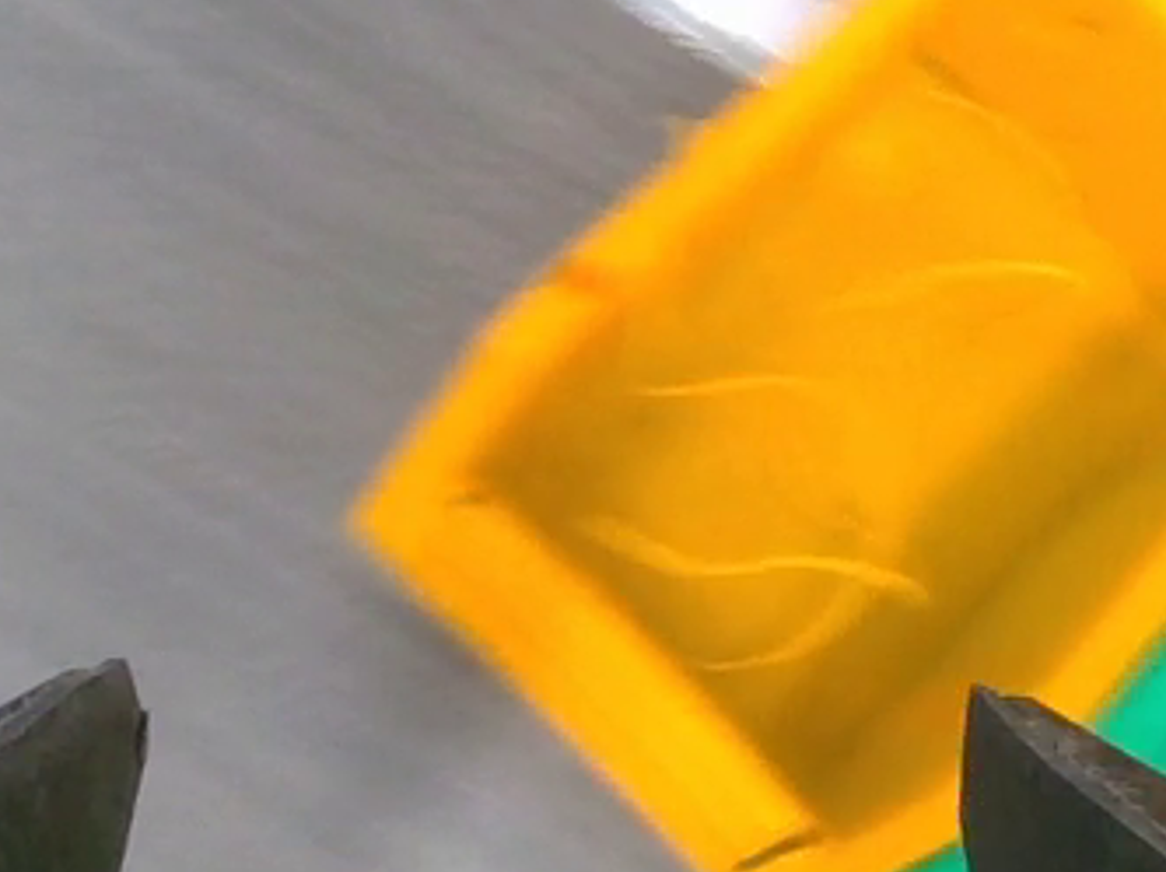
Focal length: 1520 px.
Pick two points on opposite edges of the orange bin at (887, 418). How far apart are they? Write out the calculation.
True size ≈ 12.1 cm
Edges: (677, 156), (1157, 646)
Size in pixels = √((1157 − 677)² + (646 − 156)²) = 686 px
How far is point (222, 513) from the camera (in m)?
0.33
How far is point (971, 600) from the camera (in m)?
0.34
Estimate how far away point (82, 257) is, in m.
0.33
